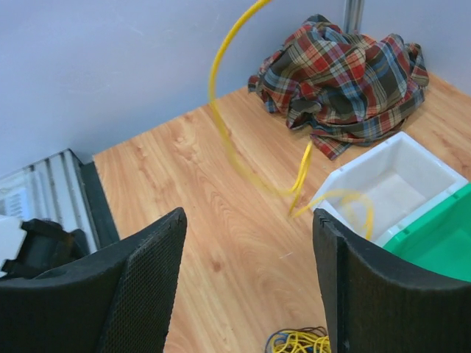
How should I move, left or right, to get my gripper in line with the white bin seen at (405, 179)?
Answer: right
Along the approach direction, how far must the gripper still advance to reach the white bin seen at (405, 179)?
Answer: 0.251 m
